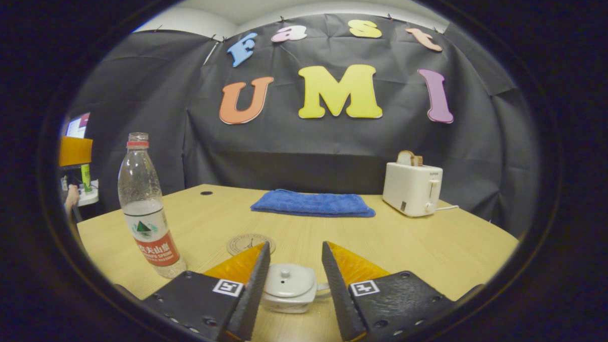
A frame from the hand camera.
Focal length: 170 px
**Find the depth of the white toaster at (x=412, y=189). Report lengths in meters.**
Maybe 0.407 m.

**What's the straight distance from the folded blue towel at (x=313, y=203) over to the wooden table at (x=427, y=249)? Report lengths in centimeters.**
I'd say 34.9 cm.

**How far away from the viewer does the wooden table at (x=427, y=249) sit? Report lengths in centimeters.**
Its depth is about 23.1 cm.

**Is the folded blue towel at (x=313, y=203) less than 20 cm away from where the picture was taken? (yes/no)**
No

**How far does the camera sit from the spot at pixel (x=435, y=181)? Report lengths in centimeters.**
The depth is 37.7 cm.

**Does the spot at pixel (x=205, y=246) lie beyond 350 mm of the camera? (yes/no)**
No

